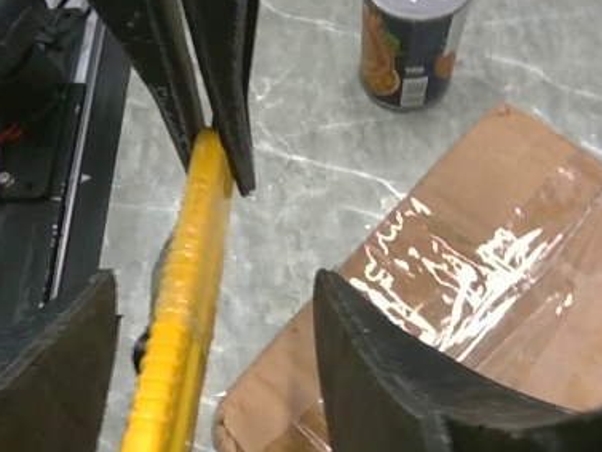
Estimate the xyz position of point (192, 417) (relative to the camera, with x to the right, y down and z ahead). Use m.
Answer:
(-0.022, 0.039, 0.127)

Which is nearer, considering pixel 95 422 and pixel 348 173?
pixel 95 422

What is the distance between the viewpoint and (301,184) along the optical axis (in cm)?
49.1

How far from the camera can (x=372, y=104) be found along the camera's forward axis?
517 mm

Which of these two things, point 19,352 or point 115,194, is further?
point 115,194

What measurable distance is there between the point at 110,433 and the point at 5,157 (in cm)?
24.8

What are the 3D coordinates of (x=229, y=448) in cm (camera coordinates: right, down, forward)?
(-2.4, 7.2, 20.5)

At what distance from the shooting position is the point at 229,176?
17.9 centimetres

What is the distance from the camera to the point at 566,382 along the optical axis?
0.211m

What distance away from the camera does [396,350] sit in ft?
0.321

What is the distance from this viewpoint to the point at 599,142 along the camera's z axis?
49.2cm

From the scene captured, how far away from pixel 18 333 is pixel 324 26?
49.8 centimetres

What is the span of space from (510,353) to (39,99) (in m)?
0.437

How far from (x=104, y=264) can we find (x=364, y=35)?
260 millimetres

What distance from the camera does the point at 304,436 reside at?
8.00 inches

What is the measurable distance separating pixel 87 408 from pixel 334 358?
1.83 inches

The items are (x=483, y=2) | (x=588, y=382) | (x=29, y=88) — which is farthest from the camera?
(x=483, y=2)

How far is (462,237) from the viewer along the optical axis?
0.755 feet

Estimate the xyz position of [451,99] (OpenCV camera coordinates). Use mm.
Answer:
(119, -101, 514)

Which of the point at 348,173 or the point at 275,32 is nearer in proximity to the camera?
the point at 348,173

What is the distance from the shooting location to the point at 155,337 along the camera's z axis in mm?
128

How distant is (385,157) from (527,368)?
30.2cm

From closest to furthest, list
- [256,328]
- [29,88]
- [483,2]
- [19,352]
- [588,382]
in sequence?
[19,352]
[588,382]
[256,328]
[29,88]
[483,2]
